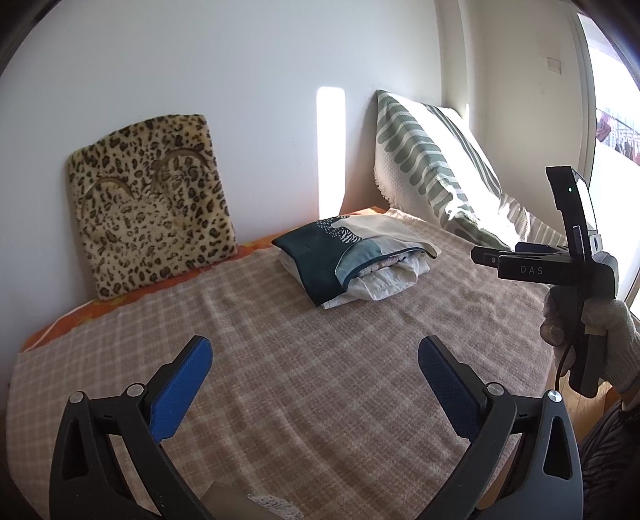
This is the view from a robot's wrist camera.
[request] Could you work out the distance between the leopard-print cushion @ <152, 199> and the checked blanket @ <279, 360>? I need it in centimetres.
[reply] 43.0 cm.
[request] Who's closer to the camera, the checked blanket @ <279, 360> or the spot at pixel <361, 439>?
[reply] The spot at pixel <361, 439>.
[request] Which would the camera see as farther away: the spot at pixel <177, 134> or the spot at pixel <286, 437>?
[reply] The spot at pixel <177, 134>.
[request] is the spot at pixel <446, 259> more distant from the lens than the spot at pixel <405, 91>
Write 1 for yes and 0 for no.
[reply] 0
[request] Quick one: the spot at pixel <454, 133> or the leopard-print cushion @ <152, 199>, which is farther out from the camera?
[reply] The spot at pixel <454, 133>.
[request] Roughly how far is the spot at pixel <446, 259> from the spot at pixel <405, 91> in the actual scene? I need it in centimetres.
[reply] 74.0 cm.
[request] distance from camera to the spot at pixel <246, 203>? I need it in centimetres.
[reply] 64.8 cm.
[request] How much is the distance from the spot at pixel <246, 203> to the spot at pixel <177, 134>? I need it in centimetres.
[reply] 27.9 cm.
